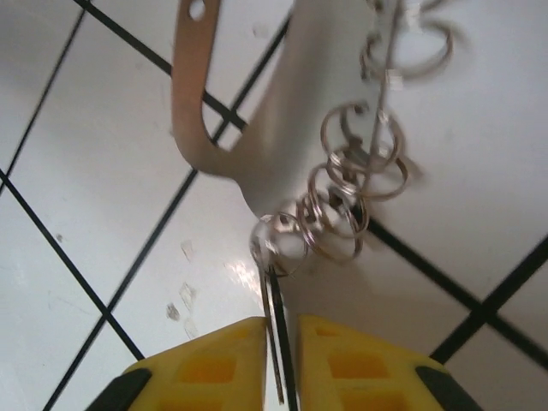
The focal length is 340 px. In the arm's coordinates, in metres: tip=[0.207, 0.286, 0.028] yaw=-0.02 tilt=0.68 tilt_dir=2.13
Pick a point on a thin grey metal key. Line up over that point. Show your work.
Thin grey metal key: pixel (273, 295)
Spot straight below the gripper: (297, 323)
Gap right in the picture: about -0.009 m
Gap up in the picture: about 0.008 m
Picture right, in the arm's axes = (cos(yaw), sin(yaw)) = (cos(-0.02), sin(-0.02)) = (1.000, -0.020)
Picture up, in the arm's axes = (-sin(yaw), cos(yaw)) = (0.020, 1.000)
Move = gap right * picture right + gap up * picture up = -0.009 * (1.000, -0.020) + 0.008 * (0.020, 1.000) = (-0.009, 0.008) m
Goal = tip + move = (0.207, 0.286) + (-0.009, 0.008) = (0.198, 0.294) m
Length of the move = sqrt((-0.009)^2 + 0.008^2) = 0.012 m
Already lined up (within 0.02 m)? 0.012 < 0.02, so yes
